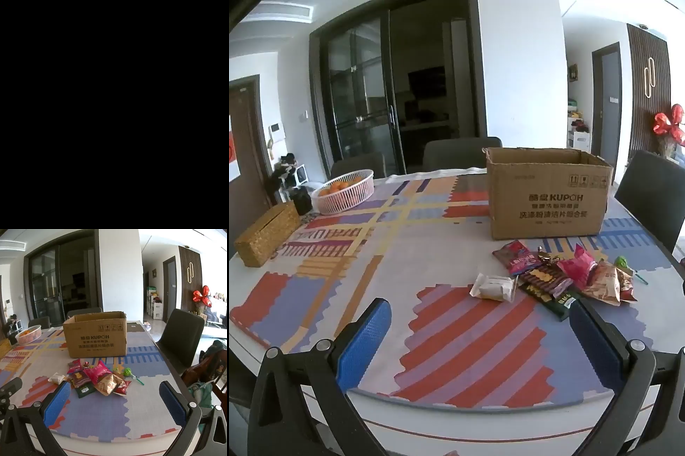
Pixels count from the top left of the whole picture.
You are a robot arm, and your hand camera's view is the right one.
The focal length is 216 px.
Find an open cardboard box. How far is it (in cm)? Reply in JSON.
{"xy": [548, 196], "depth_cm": 35.8}
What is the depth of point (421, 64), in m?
1.537
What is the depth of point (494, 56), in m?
1.081
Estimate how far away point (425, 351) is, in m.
0.234
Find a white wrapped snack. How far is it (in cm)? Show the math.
Location: (492, 287)
Edge pixels: (491, 299), (494, 275)
Span in the image = sqrt((494 - 491)**2 + (299 - 275)**2) = 24 px
Physical span ~ 3.4 cm
Distance = focal length * physical span / span in the image = 216 * 3.4 / 24 = 30.6 cm
